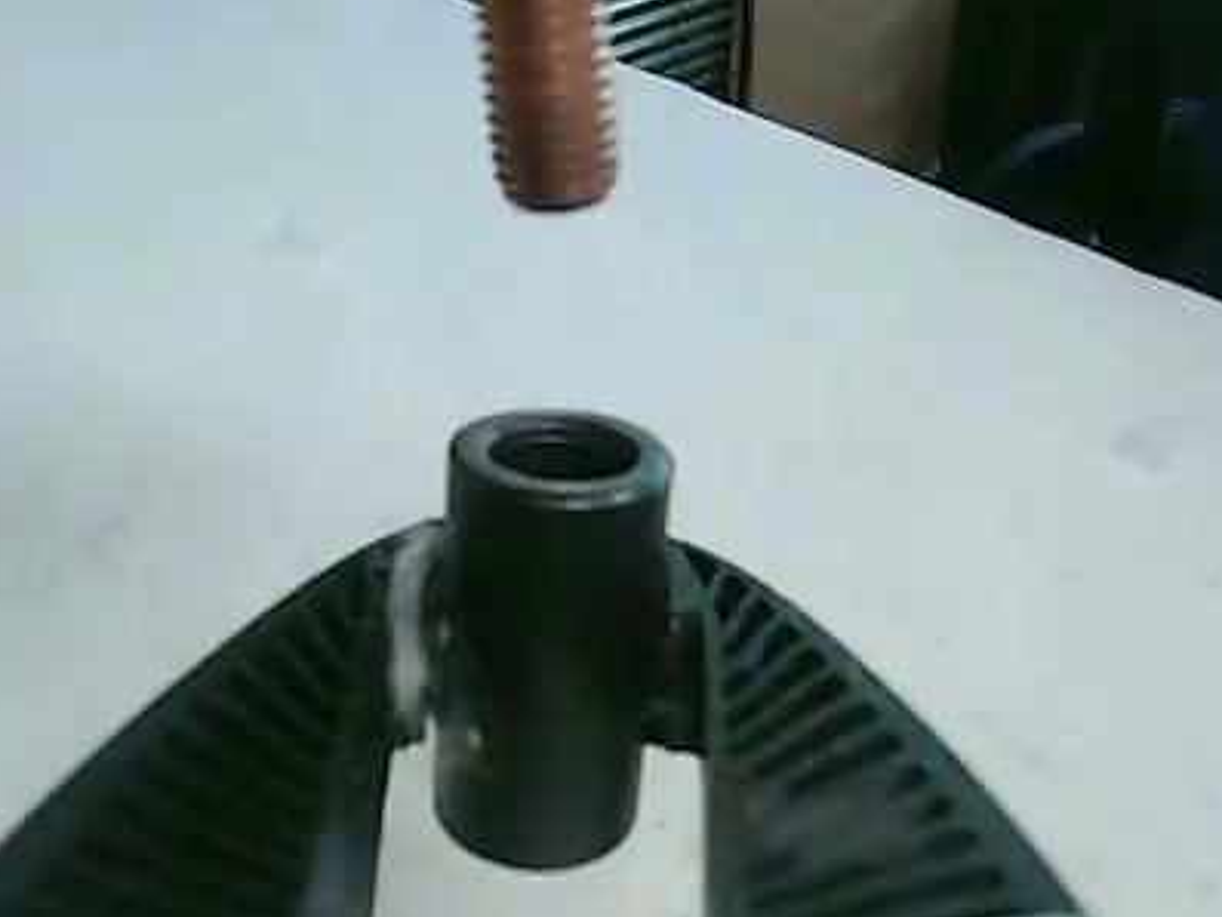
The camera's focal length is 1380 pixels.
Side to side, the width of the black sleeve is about 0.023 m.
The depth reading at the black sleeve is 0.122 m.
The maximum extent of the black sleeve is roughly 0.043 m.
